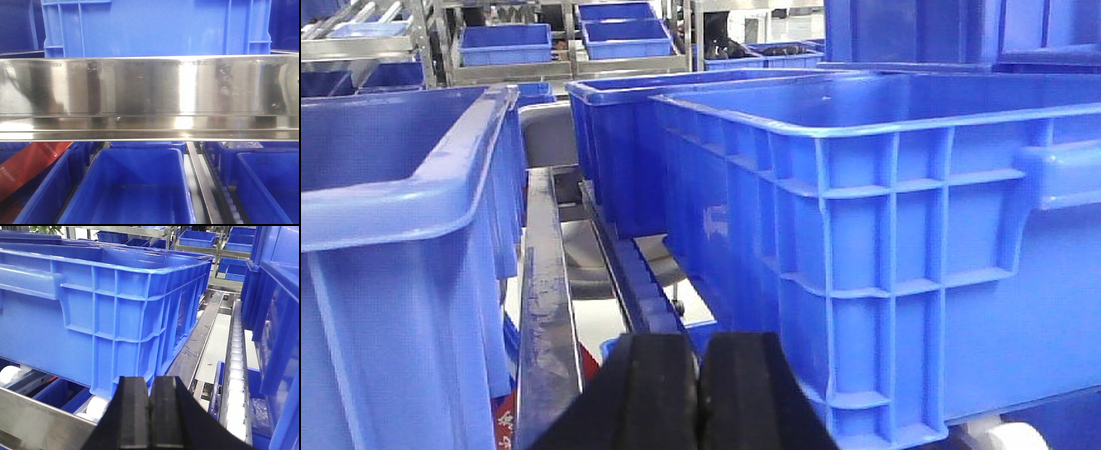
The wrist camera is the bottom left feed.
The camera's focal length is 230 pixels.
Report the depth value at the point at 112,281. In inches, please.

about 9.1 in

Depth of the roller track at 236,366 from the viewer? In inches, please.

about 17.0 in

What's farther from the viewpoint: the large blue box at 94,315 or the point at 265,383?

the point at 265,383

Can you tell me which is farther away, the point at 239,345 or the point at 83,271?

the point at 239,345

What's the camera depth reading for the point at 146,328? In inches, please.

about 10.0 in

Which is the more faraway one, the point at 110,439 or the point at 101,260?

the point at 101,260

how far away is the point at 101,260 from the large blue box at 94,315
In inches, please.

about 18.9 in

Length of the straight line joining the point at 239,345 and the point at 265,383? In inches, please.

about 8.4 in

